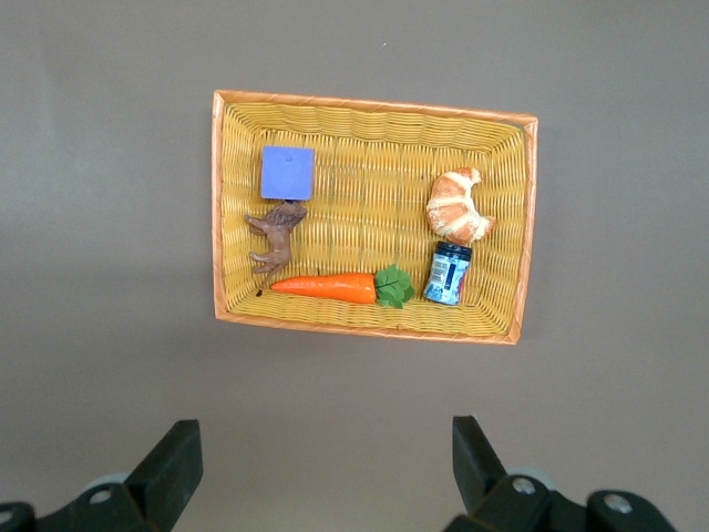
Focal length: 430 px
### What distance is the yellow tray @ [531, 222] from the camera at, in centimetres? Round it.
52

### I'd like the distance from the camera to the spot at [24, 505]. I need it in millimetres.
100

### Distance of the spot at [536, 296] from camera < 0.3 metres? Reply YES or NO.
NO

